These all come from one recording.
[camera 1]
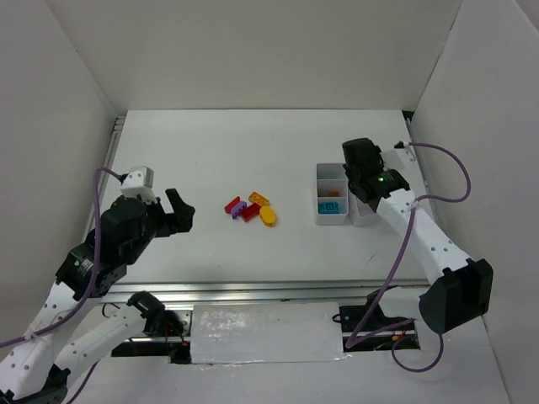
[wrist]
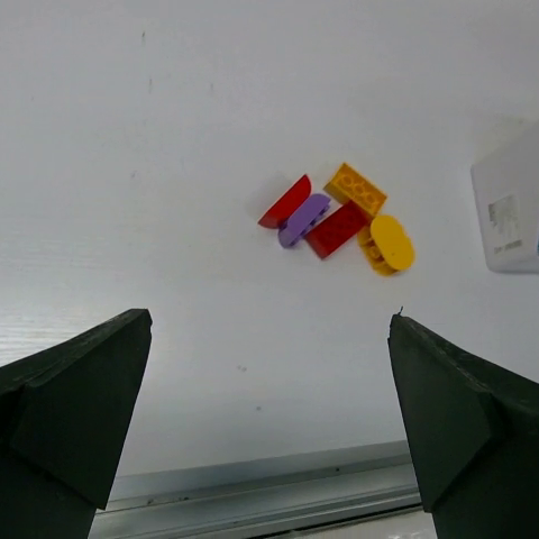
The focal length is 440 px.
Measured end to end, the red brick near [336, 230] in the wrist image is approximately 6.9 cm.
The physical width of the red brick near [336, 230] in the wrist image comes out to 3.1 cm.
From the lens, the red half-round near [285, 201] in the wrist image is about 43.4 cm away.
